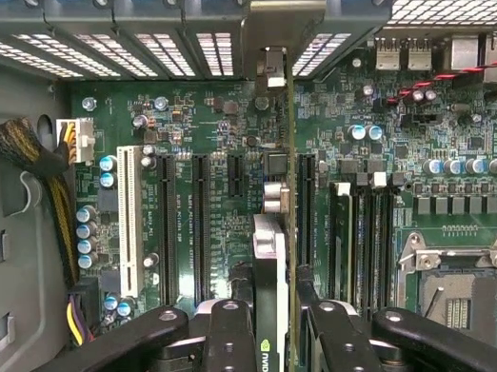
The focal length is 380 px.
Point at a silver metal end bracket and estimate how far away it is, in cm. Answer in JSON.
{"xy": [273, 4], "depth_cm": 10.2}
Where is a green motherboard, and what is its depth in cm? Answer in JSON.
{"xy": [230, 132], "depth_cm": 22.0}
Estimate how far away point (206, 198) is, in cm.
22.1
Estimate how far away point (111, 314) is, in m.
0.218
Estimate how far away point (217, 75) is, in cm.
20.4
